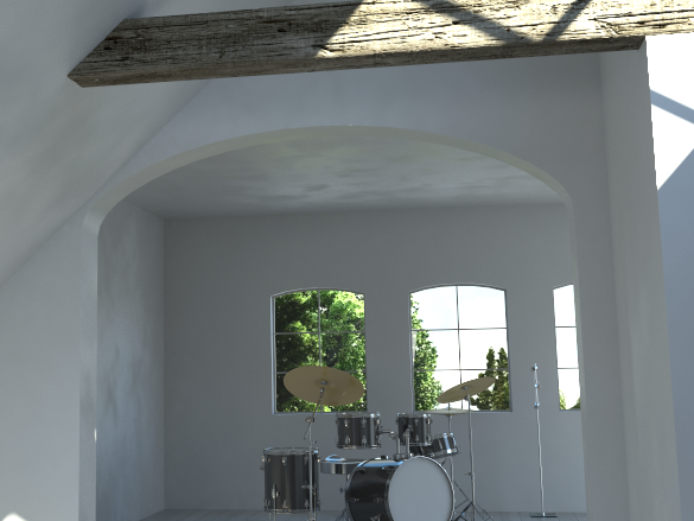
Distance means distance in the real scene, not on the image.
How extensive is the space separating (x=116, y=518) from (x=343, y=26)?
20.2 feet

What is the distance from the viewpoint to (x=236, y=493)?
10.5 metres

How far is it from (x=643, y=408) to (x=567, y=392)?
5.88 metres

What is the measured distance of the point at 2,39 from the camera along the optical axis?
380cm

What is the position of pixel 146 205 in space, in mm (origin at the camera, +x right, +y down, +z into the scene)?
(-1918, -521, 9951)

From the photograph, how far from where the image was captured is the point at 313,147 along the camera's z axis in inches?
299

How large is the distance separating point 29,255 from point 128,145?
2.70 feet

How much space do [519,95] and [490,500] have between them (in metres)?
5.78

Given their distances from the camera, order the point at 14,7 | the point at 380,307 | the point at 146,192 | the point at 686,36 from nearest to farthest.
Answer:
the point at 14,7, the point at 686,36, the point at 146,192, the point at 380,307

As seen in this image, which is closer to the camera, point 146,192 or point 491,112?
point 491,112

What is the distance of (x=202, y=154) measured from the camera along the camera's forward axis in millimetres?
5752

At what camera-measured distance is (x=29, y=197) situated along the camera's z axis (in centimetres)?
501

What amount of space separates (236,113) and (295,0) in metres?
0.69

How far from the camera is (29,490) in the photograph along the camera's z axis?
18.0ft

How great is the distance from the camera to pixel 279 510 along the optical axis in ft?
26.7

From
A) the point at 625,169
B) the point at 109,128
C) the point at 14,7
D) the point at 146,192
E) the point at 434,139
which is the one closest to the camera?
the point at 14,7

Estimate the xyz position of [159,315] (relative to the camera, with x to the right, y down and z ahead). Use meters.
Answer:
(-1.91, 0.56, 10.63)

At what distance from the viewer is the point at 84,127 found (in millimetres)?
4884

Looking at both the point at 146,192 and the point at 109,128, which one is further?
the point at 146,192

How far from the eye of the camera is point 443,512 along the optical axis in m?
8.19

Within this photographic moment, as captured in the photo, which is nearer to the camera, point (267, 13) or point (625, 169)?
point (267, 13)

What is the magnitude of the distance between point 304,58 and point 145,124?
4.68 ft

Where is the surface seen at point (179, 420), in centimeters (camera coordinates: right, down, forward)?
(-170, 163, 1066)
